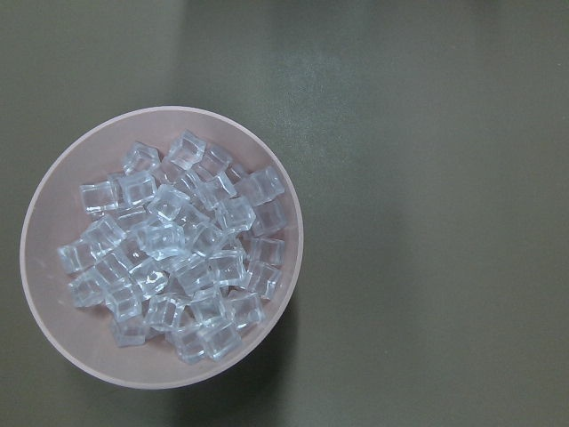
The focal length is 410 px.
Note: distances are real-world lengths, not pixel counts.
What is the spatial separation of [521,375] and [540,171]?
19.0 cm

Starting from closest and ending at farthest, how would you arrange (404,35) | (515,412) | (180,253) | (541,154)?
1. (180,253)
2. (515,412)
3. (541,154)
4. (404,35)

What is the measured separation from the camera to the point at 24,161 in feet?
1.34

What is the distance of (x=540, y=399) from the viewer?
35.1 centimetres

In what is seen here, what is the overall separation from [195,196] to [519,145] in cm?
31.3

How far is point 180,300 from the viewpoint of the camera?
32.2 centimetres

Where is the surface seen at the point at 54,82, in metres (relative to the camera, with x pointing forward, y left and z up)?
(0.426, 0.240, 0.135)

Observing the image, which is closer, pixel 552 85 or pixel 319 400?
pixel 319 400

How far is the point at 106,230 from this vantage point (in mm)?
327

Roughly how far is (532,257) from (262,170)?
264mm

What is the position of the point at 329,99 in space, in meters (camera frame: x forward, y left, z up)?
(0.416, -0.044, 0.114)

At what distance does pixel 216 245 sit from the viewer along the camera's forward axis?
1.063 feet

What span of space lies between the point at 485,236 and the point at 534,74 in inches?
7.07

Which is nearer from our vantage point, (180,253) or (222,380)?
(180,253)

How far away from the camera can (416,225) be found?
15.17 inches

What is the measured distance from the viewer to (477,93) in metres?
0.41

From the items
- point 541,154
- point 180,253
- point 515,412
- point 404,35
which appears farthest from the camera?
point 404,35

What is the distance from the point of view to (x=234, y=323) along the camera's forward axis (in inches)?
12.04

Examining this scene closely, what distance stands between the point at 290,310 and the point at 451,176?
19.9cm

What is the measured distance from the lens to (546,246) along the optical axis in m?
0.38

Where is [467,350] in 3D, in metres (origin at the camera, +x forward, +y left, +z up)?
(0.361, -0.159, -0.122)

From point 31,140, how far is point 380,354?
394 mm

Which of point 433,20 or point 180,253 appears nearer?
point 180,253
